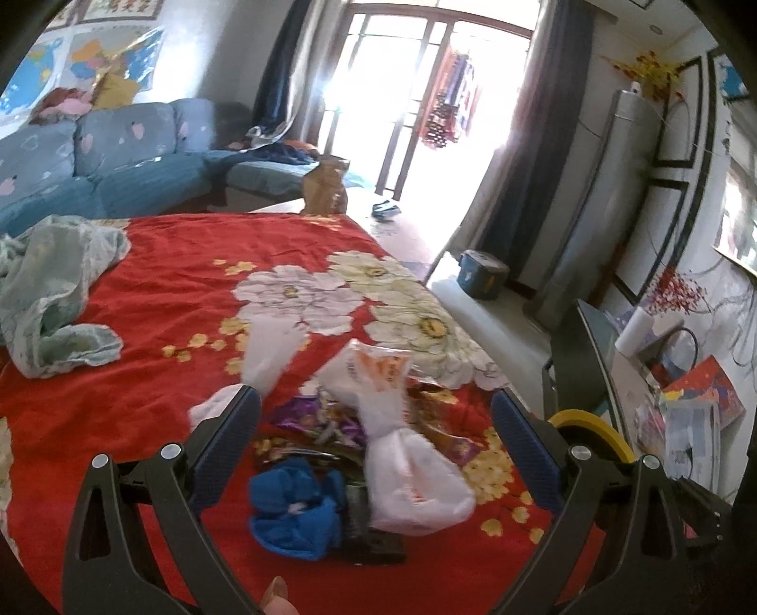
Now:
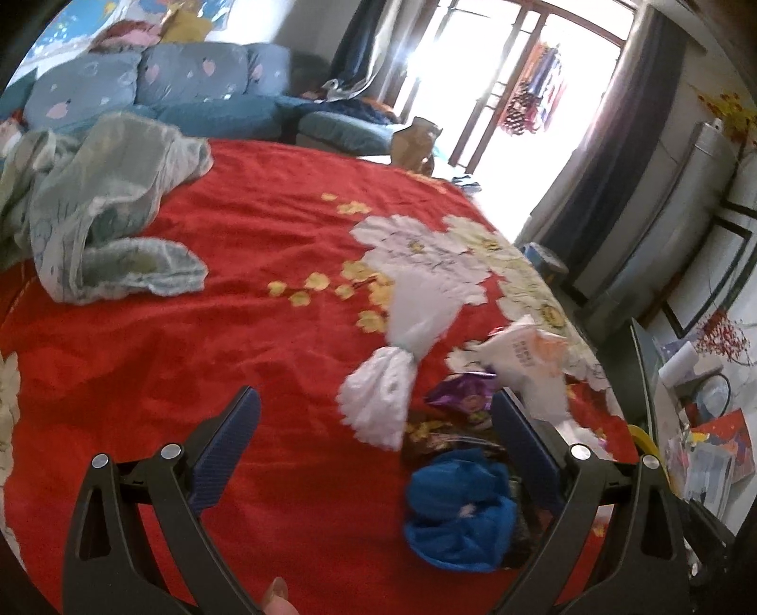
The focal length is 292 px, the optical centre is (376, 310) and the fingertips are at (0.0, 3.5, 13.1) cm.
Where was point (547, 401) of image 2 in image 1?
[378, 414]
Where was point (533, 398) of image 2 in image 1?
[362, 412]
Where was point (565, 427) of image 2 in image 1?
[392, 437]
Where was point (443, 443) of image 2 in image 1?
[279, 455]
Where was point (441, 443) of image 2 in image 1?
[278, 455]
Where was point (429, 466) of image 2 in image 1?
[263, 472]
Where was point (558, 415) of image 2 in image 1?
[389, 425]
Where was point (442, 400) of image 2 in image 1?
[282, 421]
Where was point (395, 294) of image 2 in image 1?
[246, 342]
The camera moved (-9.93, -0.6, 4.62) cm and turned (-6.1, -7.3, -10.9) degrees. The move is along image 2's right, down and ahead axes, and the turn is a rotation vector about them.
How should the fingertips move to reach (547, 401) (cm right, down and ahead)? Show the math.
Match in image 1: (378, 414)
Lens distortion: too large to triangulate
Depth by eye ≈ 16.3 cm
Right of the camera ≈ 11.4 cm
Down from the camera ≈ 6.0 cm
From the fingertips = (right, down, depth) - fingertips = (11.4, 6.0, 16.3) - (0.0, 3.5, 13.1) = (11.4, 2.5, 3.2) cm
Between the fingers? no
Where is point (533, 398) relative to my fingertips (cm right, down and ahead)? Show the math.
Match in image 1: (362, 412)
Lens distortion: too large to triangulate
Depth by eye ≈ 16.6 cm
Right of the camera ≈ 10.4 cm
Down from the camera ≈ 5.8 cm
From the fingertips = (right, down, depth) - fingertips = (10.4, 5.8, 16.6) - (0.0, 3.5, 13.1) = (10.4, 2.3, 3.5) cm
Between the fingers? no
